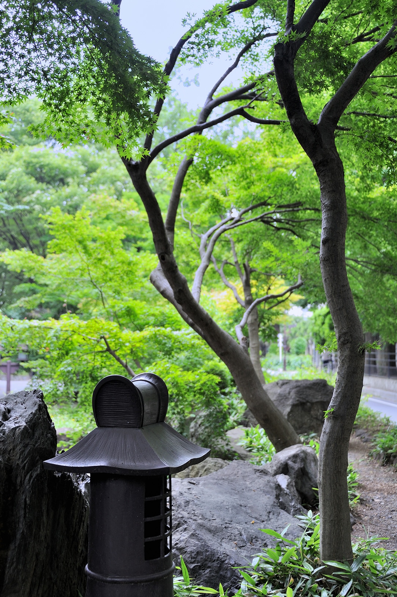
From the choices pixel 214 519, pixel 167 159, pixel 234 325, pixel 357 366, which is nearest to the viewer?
pixel 357 366

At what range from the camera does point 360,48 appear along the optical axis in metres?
5.80

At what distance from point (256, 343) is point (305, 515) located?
321 inches

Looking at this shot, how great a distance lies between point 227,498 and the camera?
5000 millimetres

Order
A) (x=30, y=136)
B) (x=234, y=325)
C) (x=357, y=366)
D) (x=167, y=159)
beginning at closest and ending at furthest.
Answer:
(x=357, y=366)
(x=167, y=159)
(x=234, y=325)
(x=30, y=136)

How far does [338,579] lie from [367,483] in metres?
4.18

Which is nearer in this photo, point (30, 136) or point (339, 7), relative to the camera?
point (339, 7)

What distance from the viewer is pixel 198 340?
349 inches

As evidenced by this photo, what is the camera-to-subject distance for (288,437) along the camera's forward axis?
7212mm

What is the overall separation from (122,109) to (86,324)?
4.84m

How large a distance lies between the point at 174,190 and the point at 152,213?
1.25 meters

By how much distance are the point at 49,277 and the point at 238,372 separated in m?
5.55

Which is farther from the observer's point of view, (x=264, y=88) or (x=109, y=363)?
(x=109, y=363)

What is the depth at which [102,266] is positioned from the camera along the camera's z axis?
9.14 metres

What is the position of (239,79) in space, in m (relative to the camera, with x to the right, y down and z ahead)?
(0.56, -3.01, 6.68)

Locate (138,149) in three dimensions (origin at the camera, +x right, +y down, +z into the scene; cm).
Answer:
(-59, -146, 472)

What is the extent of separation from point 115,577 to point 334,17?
5.01 m

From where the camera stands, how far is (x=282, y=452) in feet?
20.7

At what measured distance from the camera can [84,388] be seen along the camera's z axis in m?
9.02

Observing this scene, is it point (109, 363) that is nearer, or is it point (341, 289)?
point (341, 289)

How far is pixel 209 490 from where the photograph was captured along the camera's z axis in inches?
203

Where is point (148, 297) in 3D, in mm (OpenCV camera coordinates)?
(-1326, -31, 12533)

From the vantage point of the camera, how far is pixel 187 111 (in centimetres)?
2640
